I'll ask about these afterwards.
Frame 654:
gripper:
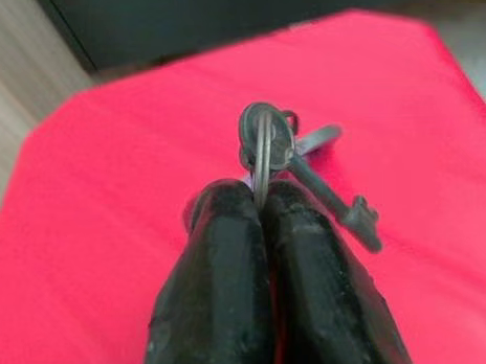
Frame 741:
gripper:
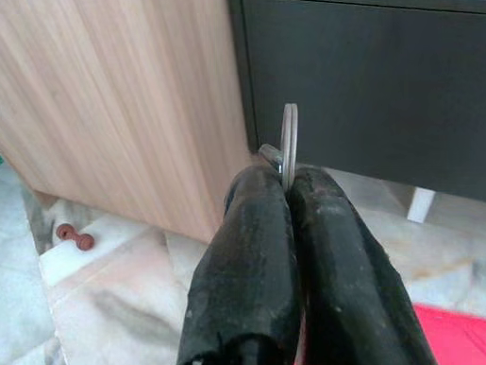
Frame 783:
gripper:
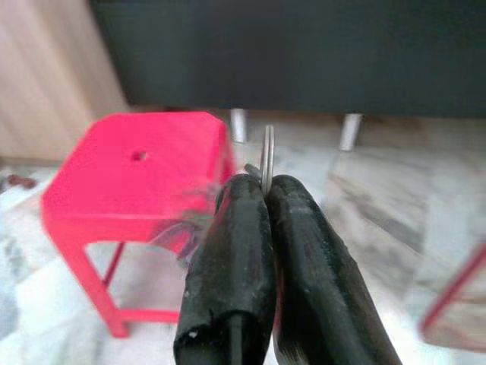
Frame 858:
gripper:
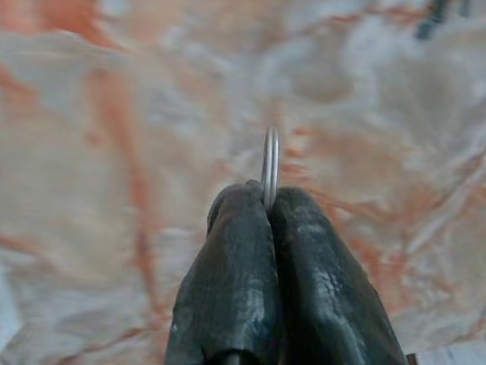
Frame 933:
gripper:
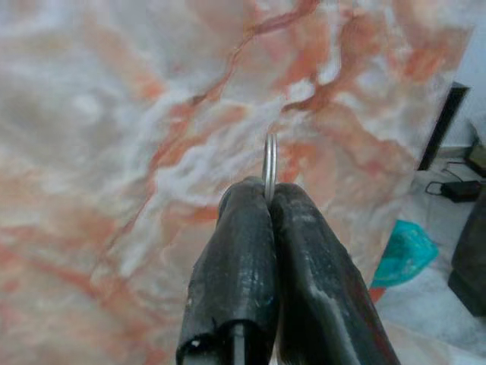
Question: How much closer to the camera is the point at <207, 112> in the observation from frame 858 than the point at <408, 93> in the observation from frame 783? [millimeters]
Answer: 541

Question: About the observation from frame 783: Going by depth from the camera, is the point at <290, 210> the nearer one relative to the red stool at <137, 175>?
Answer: yes

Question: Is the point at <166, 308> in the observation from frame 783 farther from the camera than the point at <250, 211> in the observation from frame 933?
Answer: yes

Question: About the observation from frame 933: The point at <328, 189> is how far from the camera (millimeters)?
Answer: 371

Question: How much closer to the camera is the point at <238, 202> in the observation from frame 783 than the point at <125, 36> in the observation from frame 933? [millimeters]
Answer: 177

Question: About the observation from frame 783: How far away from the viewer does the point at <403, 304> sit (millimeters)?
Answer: 763

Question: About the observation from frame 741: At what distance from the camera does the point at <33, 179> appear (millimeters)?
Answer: 946

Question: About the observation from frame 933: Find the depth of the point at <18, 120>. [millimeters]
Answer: 271

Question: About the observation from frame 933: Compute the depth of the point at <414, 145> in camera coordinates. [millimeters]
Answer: 354

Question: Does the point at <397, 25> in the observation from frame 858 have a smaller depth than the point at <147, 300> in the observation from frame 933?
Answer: yes

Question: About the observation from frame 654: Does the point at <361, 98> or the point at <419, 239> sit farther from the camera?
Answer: point at <361, 98>

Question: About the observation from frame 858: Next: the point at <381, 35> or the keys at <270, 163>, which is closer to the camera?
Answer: keys at <270, 163>

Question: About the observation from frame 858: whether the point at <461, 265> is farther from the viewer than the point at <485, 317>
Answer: no

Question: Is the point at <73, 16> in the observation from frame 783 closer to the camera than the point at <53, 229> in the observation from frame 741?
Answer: yes

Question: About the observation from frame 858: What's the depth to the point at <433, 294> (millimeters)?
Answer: 593

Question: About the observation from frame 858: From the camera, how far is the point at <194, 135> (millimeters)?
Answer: 333

